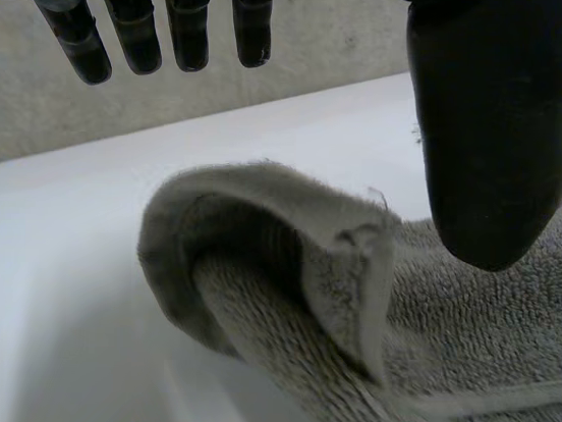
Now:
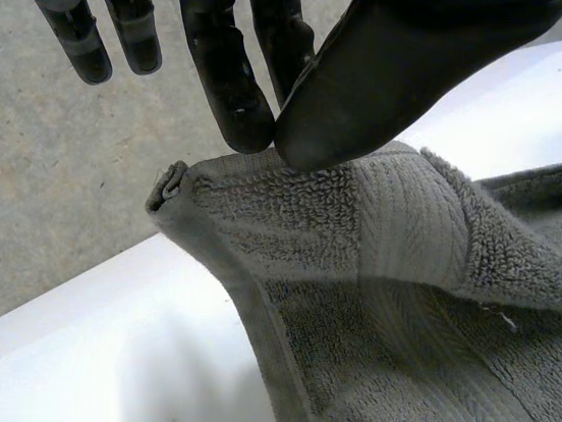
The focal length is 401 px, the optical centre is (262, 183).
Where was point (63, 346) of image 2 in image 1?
[43, 202]
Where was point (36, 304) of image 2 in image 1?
[12, 165]
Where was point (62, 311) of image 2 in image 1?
[41, 175]
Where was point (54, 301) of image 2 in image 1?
[32, 166]
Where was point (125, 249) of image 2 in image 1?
[110, 137]
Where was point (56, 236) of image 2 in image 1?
[44, 106]
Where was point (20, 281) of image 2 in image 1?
out of view
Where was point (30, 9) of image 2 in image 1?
out of view
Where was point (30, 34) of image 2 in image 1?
out of view
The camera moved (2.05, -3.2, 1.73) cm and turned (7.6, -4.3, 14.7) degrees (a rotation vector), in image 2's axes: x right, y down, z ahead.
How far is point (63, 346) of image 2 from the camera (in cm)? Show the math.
Same point in image 1: (43, 202)
Lens distortion: small
With the camera's turn undone = (43, 202) rotated by (-7.6, 4.3, -14.7) degrees = (94, 305)
Disparity in y = 305 - 346 = -41 px
Pixels from centre = 305 - 183 = 122 px
Depth = (focal length * move down - pixels from centre * move ahead) / disparity = (401 * (-3.2) - 122 * 1.73) / (-41) = (-1283.2 - 211.06) / (-41) = -1494.26 / (-41) = 36.4 cm
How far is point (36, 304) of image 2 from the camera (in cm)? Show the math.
Same point in image 1: (12, 165)
Lens distortion: small
With the camera's turn undone = (12, 165) rotated by (-7.6, 4.3, -14.7) degrees = (59, 276)
Disparity in y = 276 - 304 = -28 px
Pixels from centre = 276 - 183 = 93 px
Depth = (focal length * move down - pixels from centre * move ahead) / disparity = (401 * (-3.2) - 93 * 1.73) / (-28) = (-1283.2 - 160.89) / (-28) = -1444.09 / (-28) = 51.6 cm
